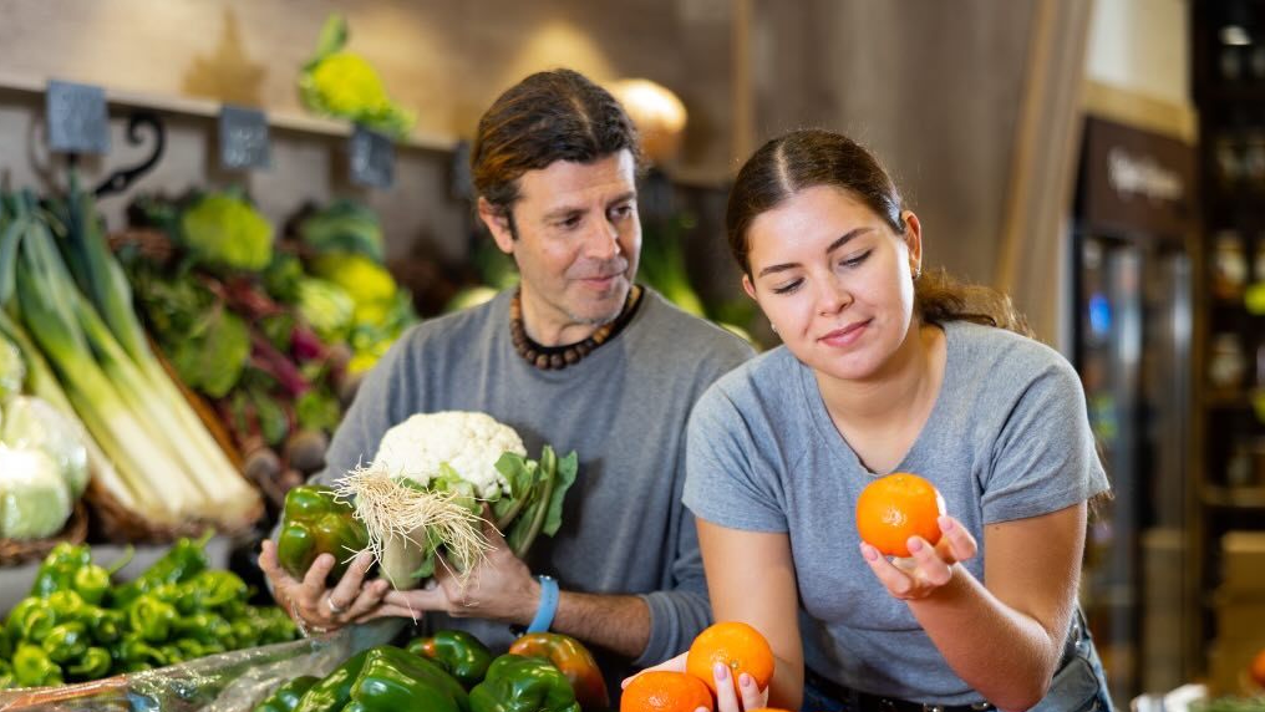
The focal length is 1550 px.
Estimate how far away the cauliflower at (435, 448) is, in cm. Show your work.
Opposite edges: (393, 426), (524, 456)
Actual size: about 20.0 cm
Size in pixels = sqrt((524 - 393)^2 + (456 - 426)^2) = 134 px
Depth = focal length * actual size / size in pixels = 1550 * 20.0 / 134 = 231.3 cm
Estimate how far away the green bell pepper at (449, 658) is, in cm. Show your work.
Opposite edges: (417, 637), (482, 680)
Actual size: about 10.9 cm
Size in pixels = sqrt((482 - 417)^2 + (680 - 637)^2) = 78 px
Depth = focal length * actual size / size in pixels = 1550 * 10.9 / 78 = 216.6 cm
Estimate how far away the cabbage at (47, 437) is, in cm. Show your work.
Opposite edges: (5, 408), (90, 476)
Actual size: about 22.0 cm
Size in pixels = sqrt((90 - 5)^2 + (476 - 408)^2) = 109 px
Depth = focal length * actual size / size in pixels = 1550 * 22.0 / 109 = 312.8 cm
